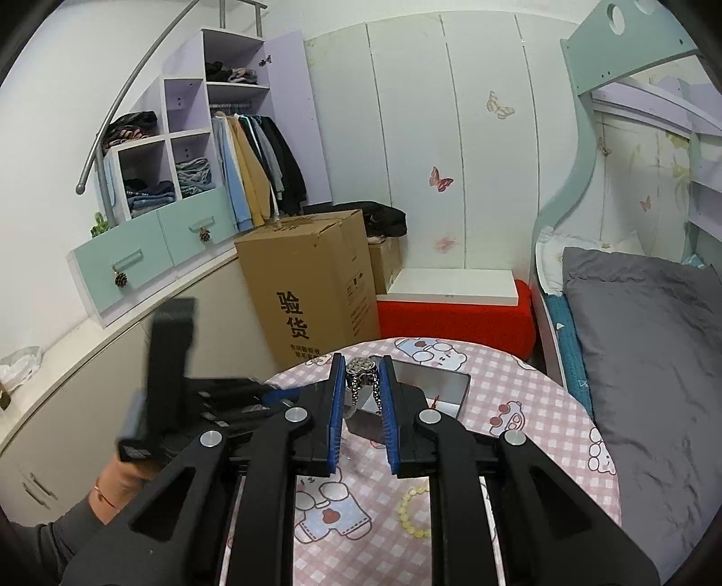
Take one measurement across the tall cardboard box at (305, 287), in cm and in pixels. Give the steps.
Physical size ≈ 54.2 cm
Opposite edges: (252, 304), (371, 268)
Size in pixels = √((371 − 252)² + (304 − 268)²) = 124 px
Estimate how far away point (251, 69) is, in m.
1.185
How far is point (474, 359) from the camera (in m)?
0.419
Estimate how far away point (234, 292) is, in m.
1.085
